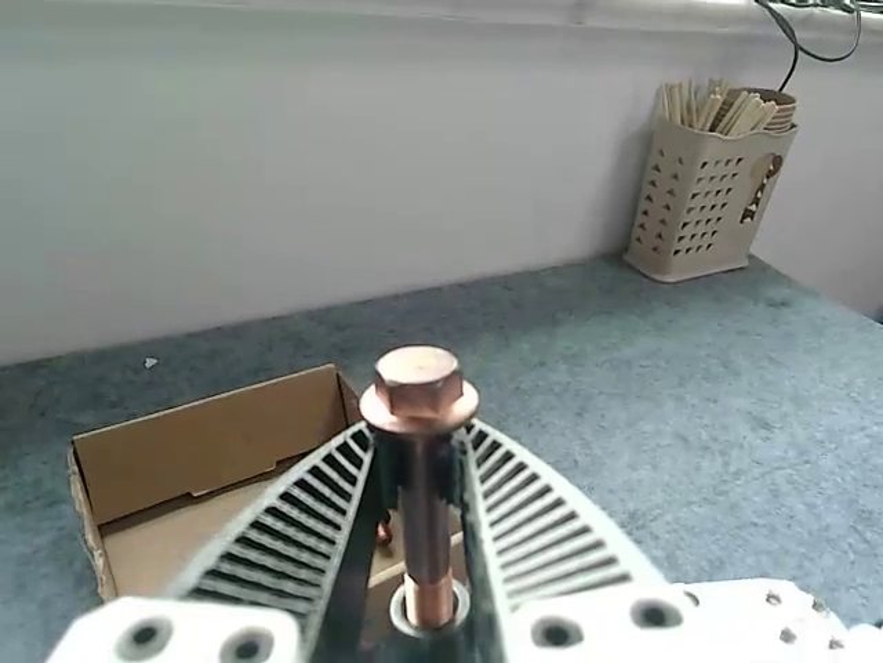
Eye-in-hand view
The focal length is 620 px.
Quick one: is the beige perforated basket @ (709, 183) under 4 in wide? no
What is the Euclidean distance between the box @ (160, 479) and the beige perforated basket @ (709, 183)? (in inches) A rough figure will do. They're about 22 in apart.
